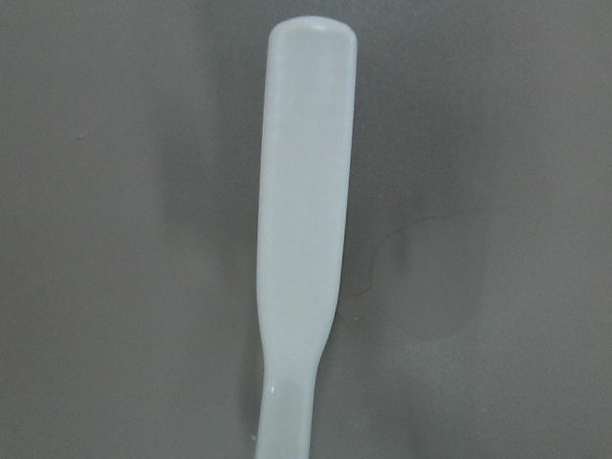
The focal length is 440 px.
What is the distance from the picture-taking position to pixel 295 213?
201mm

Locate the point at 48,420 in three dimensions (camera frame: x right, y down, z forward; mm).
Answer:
(-163, 121, 277)

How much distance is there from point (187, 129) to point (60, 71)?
3.20 inches

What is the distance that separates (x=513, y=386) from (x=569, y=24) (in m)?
0.20

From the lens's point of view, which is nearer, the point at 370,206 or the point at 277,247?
the point at 277,247

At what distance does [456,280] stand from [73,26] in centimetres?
26.0

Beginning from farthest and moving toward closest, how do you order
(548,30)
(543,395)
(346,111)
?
1. (543,395)
2. (548,30)
3. (346,111)

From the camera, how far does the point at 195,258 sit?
0.849ft

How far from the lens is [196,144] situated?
0.25m

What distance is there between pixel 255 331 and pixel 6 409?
0.17 m

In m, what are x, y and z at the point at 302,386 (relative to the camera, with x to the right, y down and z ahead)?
(-0.002, 0.075, 0.208)

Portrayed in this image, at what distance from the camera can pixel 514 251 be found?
0.24 meters

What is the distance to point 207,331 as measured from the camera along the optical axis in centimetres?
26.3

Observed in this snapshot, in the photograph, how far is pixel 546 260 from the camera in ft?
0.80

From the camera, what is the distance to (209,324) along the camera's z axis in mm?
262

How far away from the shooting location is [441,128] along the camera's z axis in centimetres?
23.9

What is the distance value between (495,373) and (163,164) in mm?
224

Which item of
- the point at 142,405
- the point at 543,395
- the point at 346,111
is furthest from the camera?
the point at 142,405

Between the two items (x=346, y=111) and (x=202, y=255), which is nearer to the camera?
(x=346, y=111)

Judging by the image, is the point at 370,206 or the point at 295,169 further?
the point at 370,206

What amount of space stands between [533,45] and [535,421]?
0.21 m

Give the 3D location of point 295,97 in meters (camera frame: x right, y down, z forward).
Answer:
(-0.005, -0.058, 0.196)

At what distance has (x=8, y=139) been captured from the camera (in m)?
0.26
